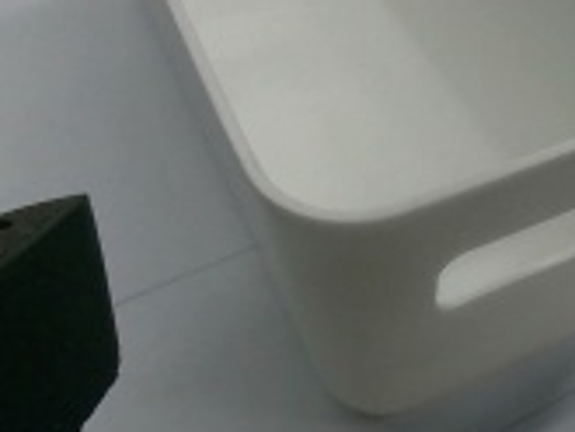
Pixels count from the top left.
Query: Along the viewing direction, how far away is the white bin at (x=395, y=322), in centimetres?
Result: Relative to the camera, the white bin at (x=395, y=322) sits at a depth of 15.7cm.
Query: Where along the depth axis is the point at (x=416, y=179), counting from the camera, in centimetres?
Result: From where the picture was taken, the point at (x=416, y=179) is about 25.7cm away.
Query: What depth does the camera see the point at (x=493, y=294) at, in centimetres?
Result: Looking through the camera, the point at (x=493, y=294) is about 16.4cm away.
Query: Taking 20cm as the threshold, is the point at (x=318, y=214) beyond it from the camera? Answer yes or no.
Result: No.
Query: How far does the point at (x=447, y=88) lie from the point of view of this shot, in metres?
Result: The z-distance from the camera to the point at (x=447, y=88) is 0.278m.
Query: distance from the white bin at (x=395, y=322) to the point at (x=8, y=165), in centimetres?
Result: The straight-line distance between the white bin at (x=395, y=322) and the point at (x=8, y=165) is 18.4cm.
